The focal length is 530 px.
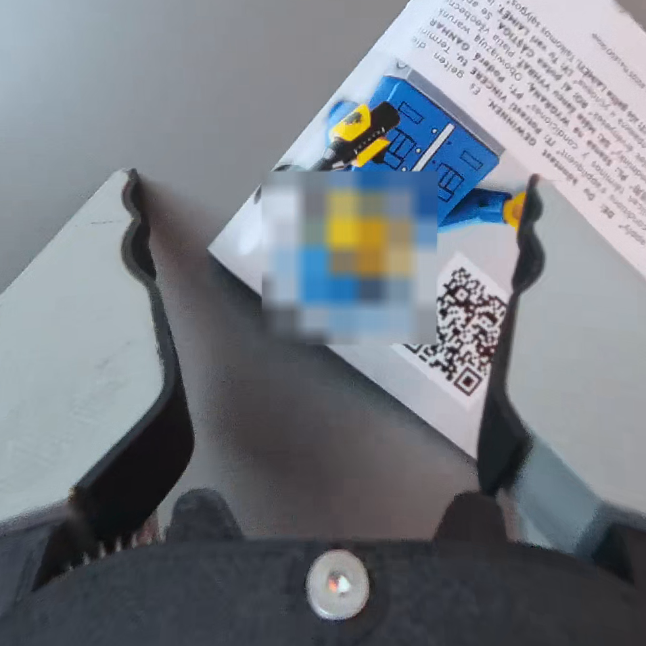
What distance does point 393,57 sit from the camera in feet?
0.458

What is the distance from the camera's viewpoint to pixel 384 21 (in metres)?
0.138

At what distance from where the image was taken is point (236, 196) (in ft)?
0.478

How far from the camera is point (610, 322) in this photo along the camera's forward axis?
0.085m

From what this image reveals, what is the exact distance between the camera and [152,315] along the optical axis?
0.087m

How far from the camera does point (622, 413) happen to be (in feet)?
0.241

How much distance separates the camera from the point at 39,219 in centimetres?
14.4

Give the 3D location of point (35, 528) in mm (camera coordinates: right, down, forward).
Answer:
(-31, 21, 64)

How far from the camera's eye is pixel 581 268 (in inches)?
3.76

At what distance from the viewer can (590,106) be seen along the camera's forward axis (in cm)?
14.6
